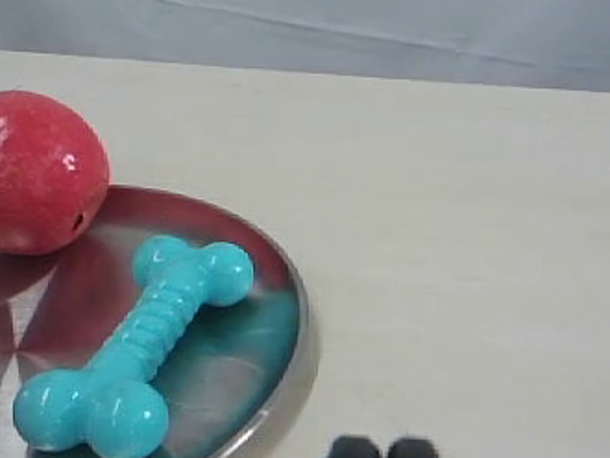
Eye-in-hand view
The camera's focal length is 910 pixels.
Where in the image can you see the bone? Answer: x=135, y=349
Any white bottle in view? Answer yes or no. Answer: no
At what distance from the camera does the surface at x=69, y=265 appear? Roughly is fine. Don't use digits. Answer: four hundred eighty-two millimetres
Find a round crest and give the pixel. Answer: round crest not found
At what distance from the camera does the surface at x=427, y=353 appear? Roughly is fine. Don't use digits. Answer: four hundred sixteen millimetres
